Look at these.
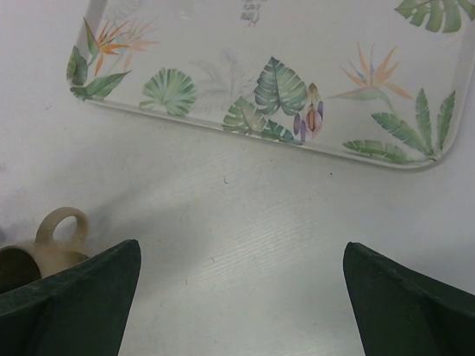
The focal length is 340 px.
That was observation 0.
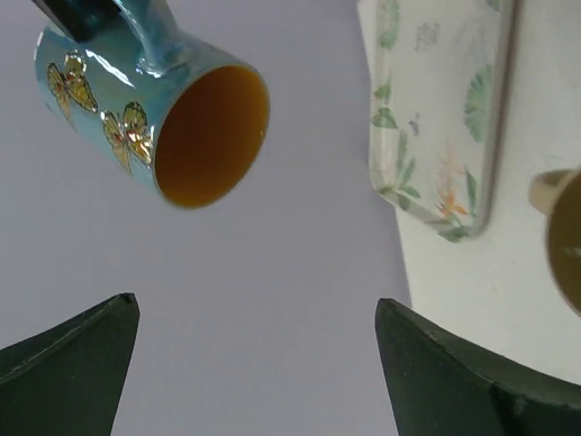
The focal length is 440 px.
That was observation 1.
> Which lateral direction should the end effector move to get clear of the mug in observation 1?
right
